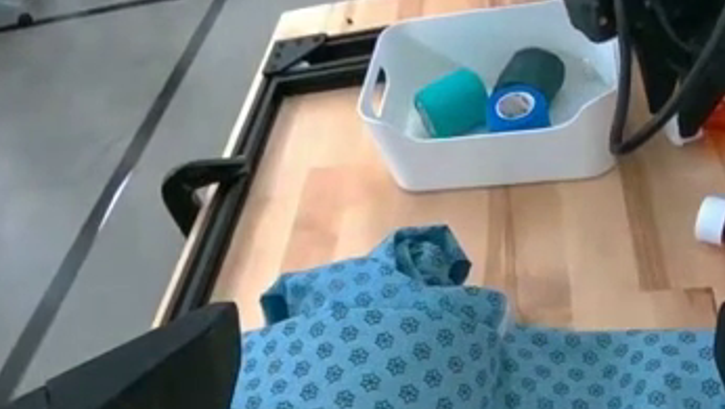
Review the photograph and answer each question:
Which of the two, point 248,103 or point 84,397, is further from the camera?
point 248,103

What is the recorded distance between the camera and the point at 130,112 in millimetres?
2536

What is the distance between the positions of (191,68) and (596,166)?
234.3 centimetres

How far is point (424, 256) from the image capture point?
0.384 meters

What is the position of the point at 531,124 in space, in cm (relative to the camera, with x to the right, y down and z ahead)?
(12.7, -6.0, 50.0)

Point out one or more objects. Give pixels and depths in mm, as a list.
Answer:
- teal cloth (457,391): 339 mm
- roll (449,101): 546 mm
- tray (493,160): 503 mm

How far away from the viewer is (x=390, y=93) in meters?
0.578

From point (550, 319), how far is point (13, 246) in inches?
82.79

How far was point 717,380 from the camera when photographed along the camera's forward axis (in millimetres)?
343

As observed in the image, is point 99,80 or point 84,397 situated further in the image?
point 99,80

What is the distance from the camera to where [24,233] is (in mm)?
2194

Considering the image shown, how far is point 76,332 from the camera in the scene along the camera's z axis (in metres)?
1.817

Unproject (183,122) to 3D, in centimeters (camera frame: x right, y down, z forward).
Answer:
(-60.4, -27.9, 237.6)

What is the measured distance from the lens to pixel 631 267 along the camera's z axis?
43.7 centimetres

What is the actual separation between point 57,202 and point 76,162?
19.2 cm

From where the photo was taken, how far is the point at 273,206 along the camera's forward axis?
1.925 ft

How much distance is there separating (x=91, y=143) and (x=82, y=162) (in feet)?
0.330

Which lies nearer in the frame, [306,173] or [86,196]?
[306,173]
